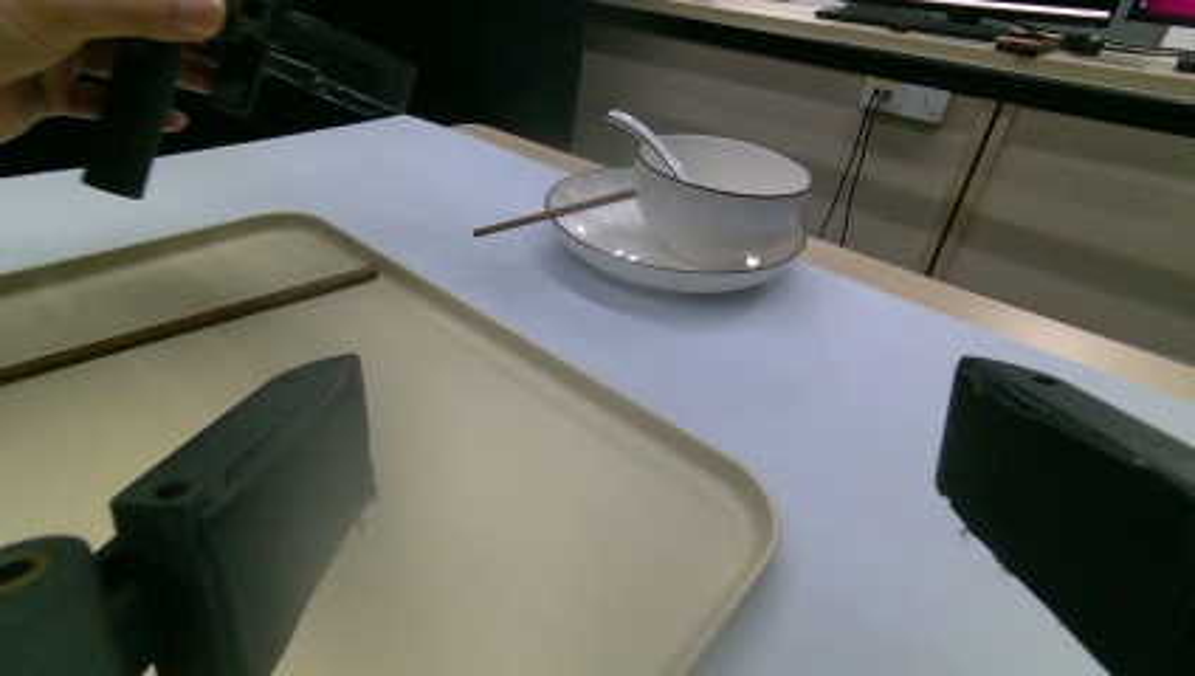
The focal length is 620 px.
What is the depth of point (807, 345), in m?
0.35
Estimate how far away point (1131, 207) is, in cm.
115.6
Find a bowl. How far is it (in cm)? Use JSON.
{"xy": [720, 218], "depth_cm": 36.1}
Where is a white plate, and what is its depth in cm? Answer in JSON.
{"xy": [607, 232], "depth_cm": 44.1}
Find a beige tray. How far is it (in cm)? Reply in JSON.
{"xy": [562, 550], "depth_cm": 22.1}
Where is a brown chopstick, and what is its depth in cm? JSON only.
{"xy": [43, 364], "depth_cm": 27.5}
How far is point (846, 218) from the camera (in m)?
1.48
